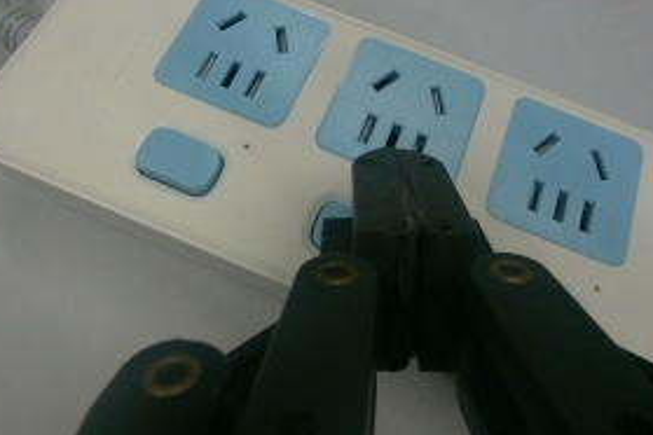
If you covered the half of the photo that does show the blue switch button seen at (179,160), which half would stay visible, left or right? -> right
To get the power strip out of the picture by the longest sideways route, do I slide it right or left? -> right
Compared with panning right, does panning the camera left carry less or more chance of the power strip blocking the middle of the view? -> more
